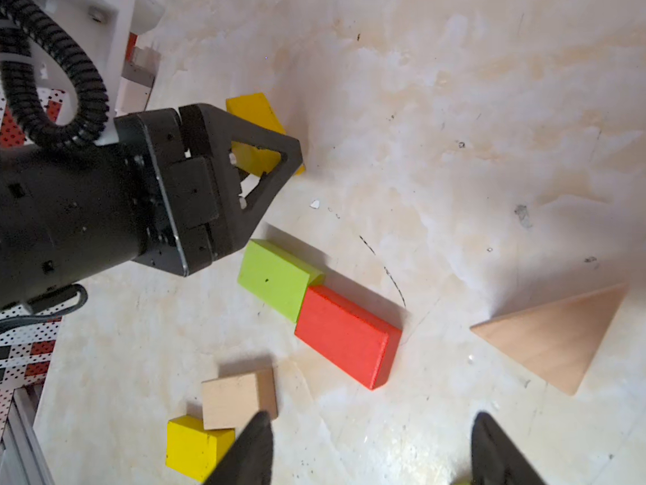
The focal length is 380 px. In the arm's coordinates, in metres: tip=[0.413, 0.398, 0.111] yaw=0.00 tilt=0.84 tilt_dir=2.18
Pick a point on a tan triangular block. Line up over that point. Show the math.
Tan triangular block: at (554, 336)
Going straight down, the gripper lands at: (479, 378)
Offset right in the picture ≈ 0.037 m
Offset up in the picture ≈ 0.021 m
Picture right, in the arm's axes = (cos(yaw), sin(yaw)) = (cos(0.00), sin(0.00)) = (1.000, 0.000)
Picture up, in the arm's axes = (-sin(yaw), cos(yaw)) = (0.000, 1.000)
Move = offset right × picture right + offset up × picture up = 0.037 × (1.000, 0.000) + 0.021 × (0.000, 1.000) = (0.037, 0.021) m
New position = tip + move = (0.413, 0.398) + (0.037, 0.021) = (0.450, 0.419) m
Distance to move = √(0.037² + 0.021²) = 0.043 m
Lined up already (within 0.02 m)? 0.043 ≥ 0.02, so no
